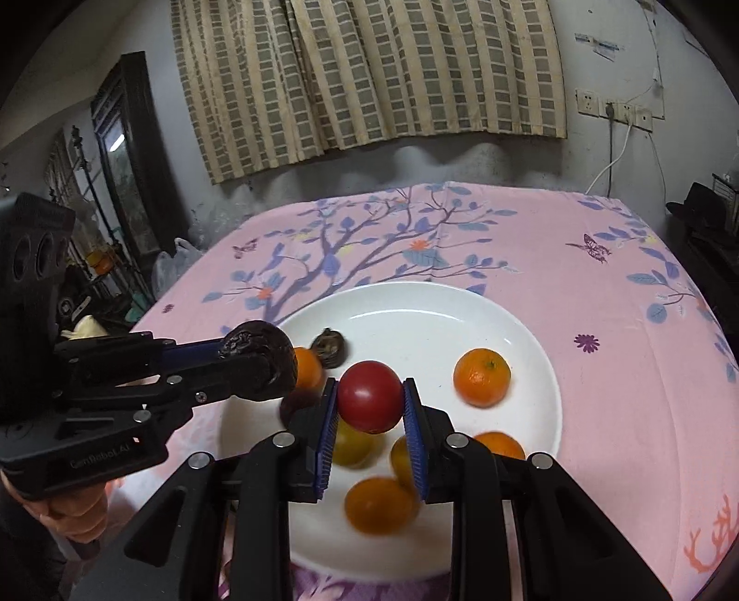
Of the point at <498, 180> and the point at <318, 451>, which lies nearer to the camera?

the point at <318, 451>

Of the point at <517, 269> and the point at <156, 402>, which lies nearer to the camera?

the point at <156, 402>

Of the point at <275, 159> and the point at <465, 308>, which lies nearer to the camera?

the point at <465, 308>

If you measured straight from the point at <465, 308> to the point at <318, 451> with a ruler, what would you get? A rough figure will do.

8 inches

What distance separates the point at <354, 333> from the camera? A rough figure will do.

11 inches

